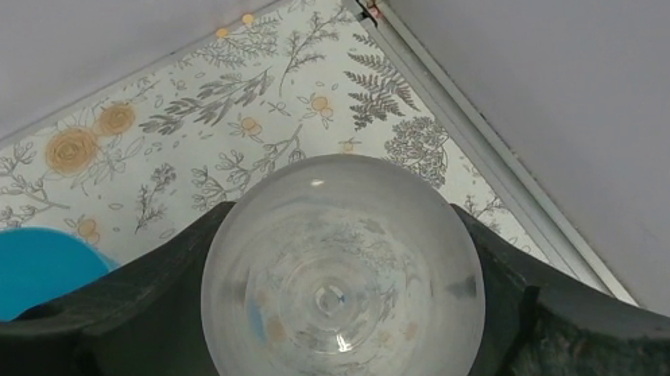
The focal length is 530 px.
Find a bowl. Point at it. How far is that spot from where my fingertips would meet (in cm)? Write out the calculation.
Where the fingertips would meet: at (339, 218), depth ≈ 14.9 cm
Bowl: at (344, 285), depth ≈ 10.9 cm
Ahead = object depth − fingertip depth = 10.9 − 14.9 = -4.0 cm
Right of the fingertips ≈ 0.1 cm
Down from the fingertips ≈ 0.9 cm
Distance = √(ahead² + right² + down²) = √((-4.0)² + 0.1² + 0.9²) = 4.1 cm
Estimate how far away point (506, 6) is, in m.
0.367
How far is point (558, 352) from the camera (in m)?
0.071
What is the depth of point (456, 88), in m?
0.478
